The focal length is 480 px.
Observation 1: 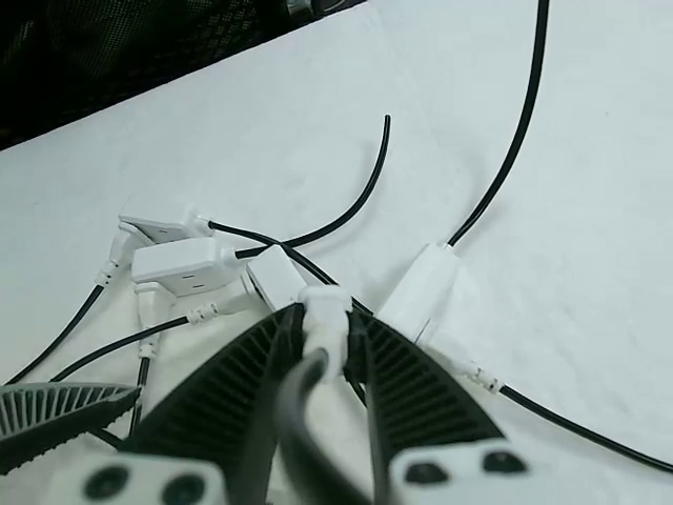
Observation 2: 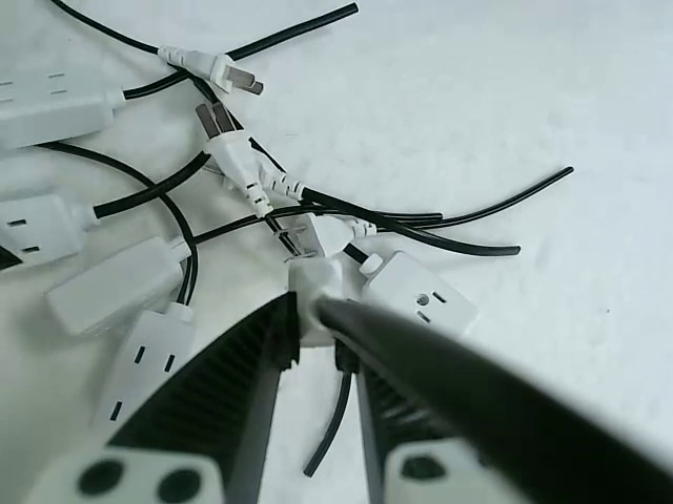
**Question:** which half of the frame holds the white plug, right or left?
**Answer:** left

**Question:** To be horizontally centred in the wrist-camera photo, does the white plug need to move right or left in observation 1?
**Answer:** right

